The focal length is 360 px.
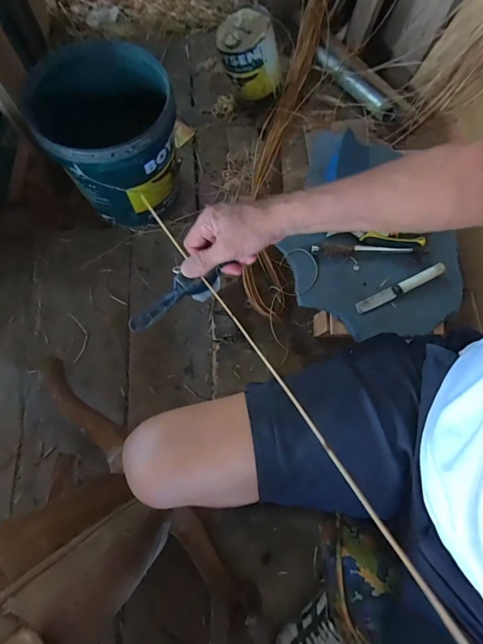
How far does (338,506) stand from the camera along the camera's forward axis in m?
0.43

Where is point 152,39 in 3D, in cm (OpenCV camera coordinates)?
(-31.6, -100.5, 127.6)

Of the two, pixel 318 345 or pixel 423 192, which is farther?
pixel 318 345

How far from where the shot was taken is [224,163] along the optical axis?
108.0 centimetres

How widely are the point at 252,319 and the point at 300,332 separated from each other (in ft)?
0.41

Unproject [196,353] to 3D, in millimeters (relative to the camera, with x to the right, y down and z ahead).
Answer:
(-110, 77, 884)

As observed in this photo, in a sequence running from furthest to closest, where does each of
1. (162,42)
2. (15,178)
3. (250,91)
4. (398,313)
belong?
(162,42) → (250,91) → (15,178) → (398,313)

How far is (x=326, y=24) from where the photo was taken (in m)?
1.15

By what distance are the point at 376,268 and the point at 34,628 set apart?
0.73m

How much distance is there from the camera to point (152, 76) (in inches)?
31.62

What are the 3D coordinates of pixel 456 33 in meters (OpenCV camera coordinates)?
(0.514, -0.690, 0.857)

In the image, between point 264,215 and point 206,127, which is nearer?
point 264,215

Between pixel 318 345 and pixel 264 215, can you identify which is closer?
pixel 264 215

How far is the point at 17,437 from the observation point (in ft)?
2.79

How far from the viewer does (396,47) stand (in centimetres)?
111.2

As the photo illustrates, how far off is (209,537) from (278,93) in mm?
1186

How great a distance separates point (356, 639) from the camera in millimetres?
438

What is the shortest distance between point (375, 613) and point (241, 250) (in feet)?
1.53

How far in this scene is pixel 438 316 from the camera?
0.72 m

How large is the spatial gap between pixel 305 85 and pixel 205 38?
1.448 feet

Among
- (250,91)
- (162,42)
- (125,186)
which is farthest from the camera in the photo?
(162,42)

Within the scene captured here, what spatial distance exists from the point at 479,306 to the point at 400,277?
0.738ft

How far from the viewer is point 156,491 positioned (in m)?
0.38
